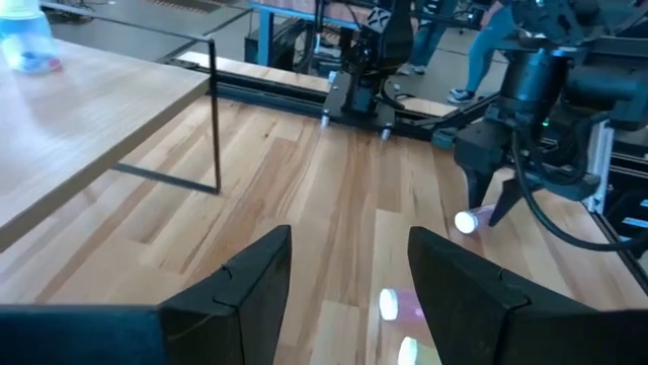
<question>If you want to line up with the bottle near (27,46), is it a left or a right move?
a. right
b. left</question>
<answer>b</answer>
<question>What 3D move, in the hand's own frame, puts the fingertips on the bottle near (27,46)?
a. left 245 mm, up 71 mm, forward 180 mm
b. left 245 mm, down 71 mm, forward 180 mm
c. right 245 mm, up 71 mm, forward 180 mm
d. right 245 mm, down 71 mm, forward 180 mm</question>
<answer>a</answer>
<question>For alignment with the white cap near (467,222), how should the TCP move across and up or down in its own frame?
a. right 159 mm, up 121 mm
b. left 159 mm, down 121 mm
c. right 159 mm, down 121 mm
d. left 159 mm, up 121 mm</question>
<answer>c</answer>
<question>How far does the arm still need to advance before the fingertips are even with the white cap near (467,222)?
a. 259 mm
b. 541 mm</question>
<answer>a</answer>
